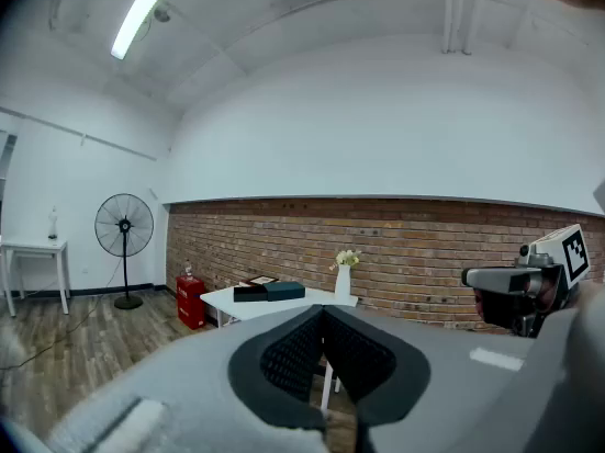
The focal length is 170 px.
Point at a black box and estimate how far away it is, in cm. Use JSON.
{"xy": [278, 291], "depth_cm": 91.8}
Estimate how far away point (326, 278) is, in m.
1.166
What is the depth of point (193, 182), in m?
1.703
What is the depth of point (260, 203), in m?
1.449
